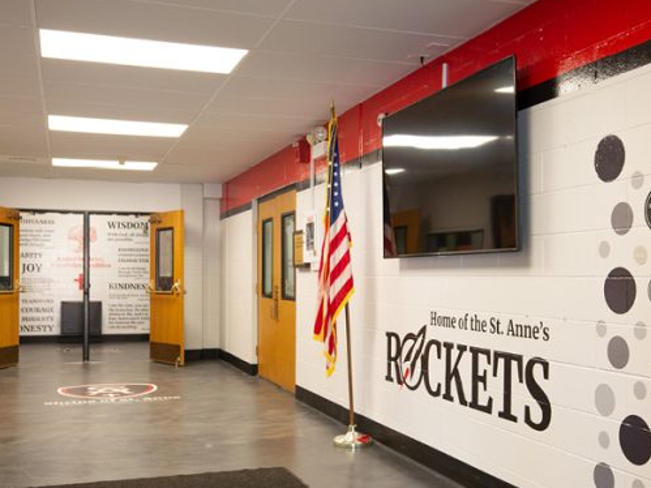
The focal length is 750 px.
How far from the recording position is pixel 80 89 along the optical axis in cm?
551

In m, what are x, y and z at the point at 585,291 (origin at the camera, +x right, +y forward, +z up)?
(1.17, 3.33, -0.22)

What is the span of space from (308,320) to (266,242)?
1834 millimetres

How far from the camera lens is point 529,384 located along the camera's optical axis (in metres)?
3.71

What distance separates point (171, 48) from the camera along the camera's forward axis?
182 inches

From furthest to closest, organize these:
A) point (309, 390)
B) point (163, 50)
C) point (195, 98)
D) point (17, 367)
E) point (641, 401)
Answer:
point (17, 367) > point (309, 390) > point (195, 98) > point (163, 50) > point (641, 401)

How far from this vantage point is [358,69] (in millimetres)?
4972

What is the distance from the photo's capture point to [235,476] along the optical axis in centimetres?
443

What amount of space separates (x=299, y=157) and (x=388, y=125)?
2.39 meters

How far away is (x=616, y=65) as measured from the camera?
10.5ft

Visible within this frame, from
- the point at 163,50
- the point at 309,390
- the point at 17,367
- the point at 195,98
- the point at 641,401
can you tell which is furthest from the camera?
the point at 17,367

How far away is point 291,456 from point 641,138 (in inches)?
122

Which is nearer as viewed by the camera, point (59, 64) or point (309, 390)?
point (59, 64)

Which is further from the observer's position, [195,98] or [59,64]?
[195,98]

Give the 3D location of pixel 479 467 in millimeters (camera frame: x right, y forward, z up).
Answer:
(867, 4111, -1258)

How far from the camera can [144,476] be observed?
4.46 m

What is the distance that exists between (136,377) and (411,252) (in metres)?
5.13

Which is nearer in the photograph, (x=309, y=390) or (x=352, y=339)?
(x=352, y=339)

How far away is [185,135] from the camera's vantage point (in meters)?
7.25

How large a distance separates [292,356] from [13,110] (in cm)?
347

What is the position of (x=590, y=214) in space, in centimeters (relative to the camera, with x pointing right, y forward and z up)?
(118, 330, 13)

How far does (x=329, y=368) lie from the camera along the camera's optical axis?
558 cm

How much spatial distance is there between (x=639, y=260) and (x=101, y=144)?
6.13 meters
